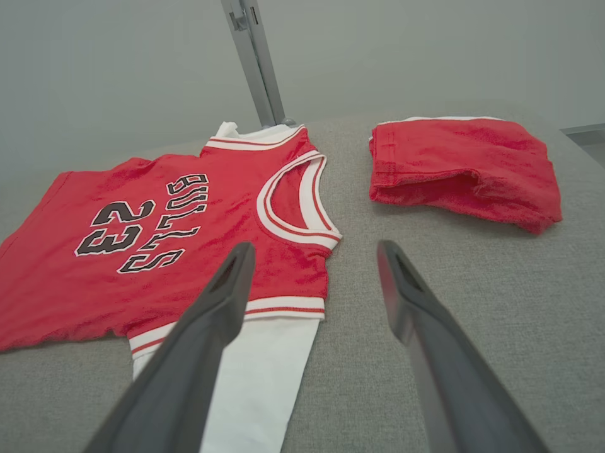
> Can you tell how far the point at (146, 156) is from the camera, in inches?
The camera is 20.7 inches from the point at (146, 156).
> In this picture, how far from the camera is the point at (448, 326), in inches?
The camera is 2.9 inches from the point at (448, 326).
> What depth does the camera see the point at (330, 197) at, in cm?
About 32.8 centimetres.
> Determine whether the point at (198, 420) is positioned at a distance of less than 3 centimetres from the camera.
Nope.
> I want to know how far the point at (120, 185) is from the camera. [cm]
About 43.2 centimetres.
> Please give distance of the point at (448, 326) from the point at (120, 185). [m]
~0.469 metres
